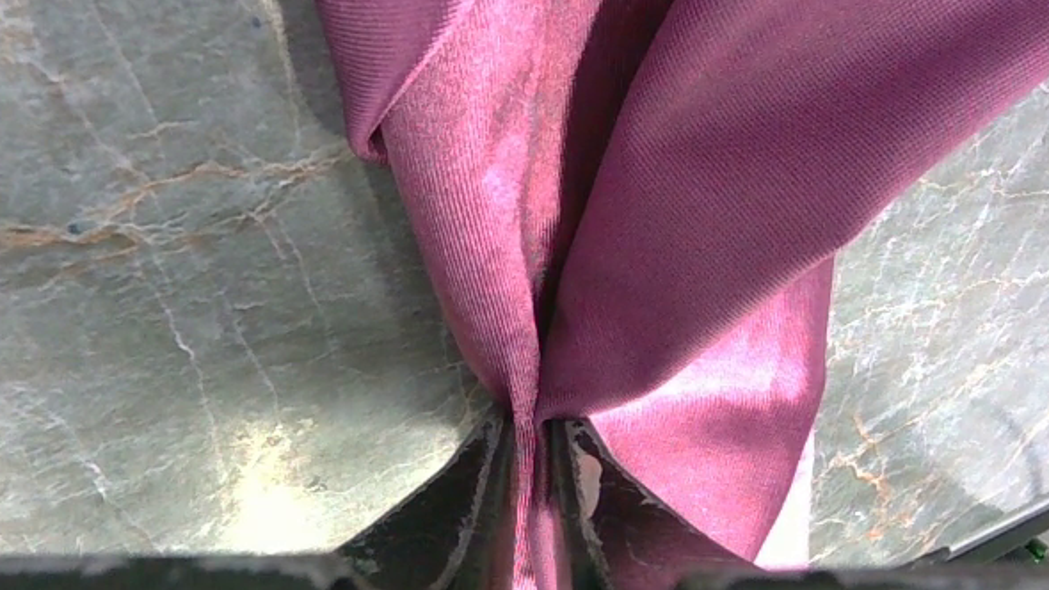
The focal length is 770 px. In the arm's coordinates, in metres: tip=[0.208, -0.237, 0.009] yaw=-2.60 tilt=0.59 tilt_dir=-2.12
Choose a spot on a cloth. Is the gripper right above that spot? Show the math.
Cloth: pixel (662, 75)
Spot straight below the gripper: (519, 405)
Offset right in the picture ≈ 0.017 m
Offset up in the picture ≈ 0.067 m
Picture right, in the arm's axes = (cos(yaw), sin(yaw)) = (cos(-2.60), sin(-2.60)) = (-0.857, -0.516)
Picture up, in the arm's axes = (-sin(yaw), cos(yaw)) = (0.516, -0.857)
Move = offset right × picture right + offset up × picture up = 0.017 × (-0.857, -0.516) + 0.067 × (0.516, -0.857) = (0.020, -0.066) m
New position = tip + move = (0.208, -0.237) + (0.020, -0.066) = (0.228, -0.303) m
Length of the move = √(0.020² + (-0.066)²) = 0.069 m
Lined up (within 0.02 m)? 0.069 ≥ 0.02, so no
